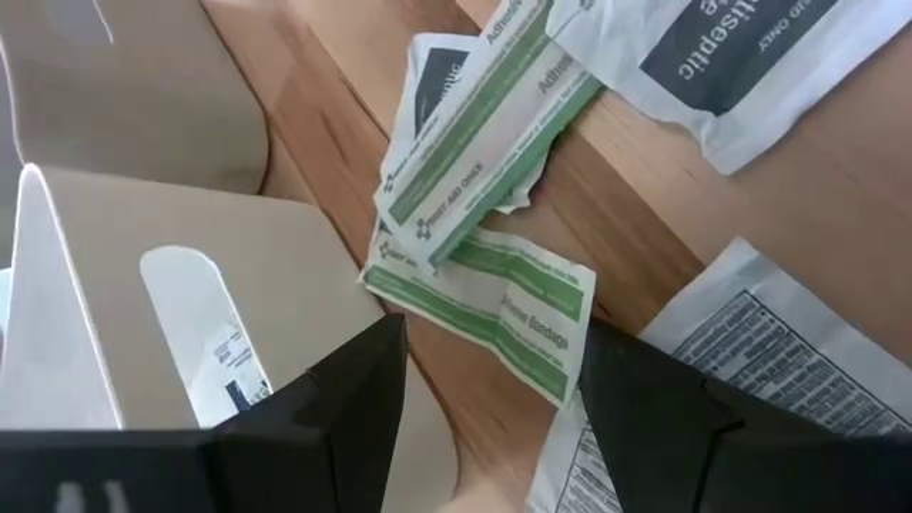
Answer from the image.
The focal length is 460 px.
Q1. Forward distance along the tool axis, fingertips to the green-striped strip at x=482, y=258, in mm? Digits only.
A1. 22

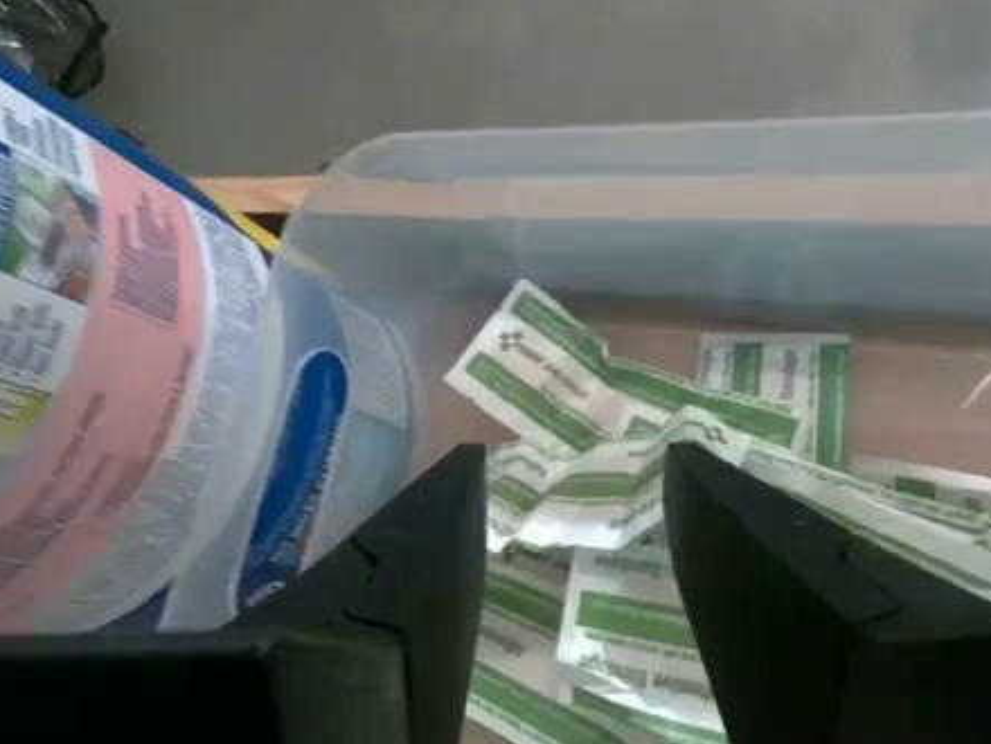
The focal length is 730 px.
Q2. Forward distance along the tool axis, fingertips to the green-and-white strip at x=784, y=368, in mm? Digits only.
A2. 59

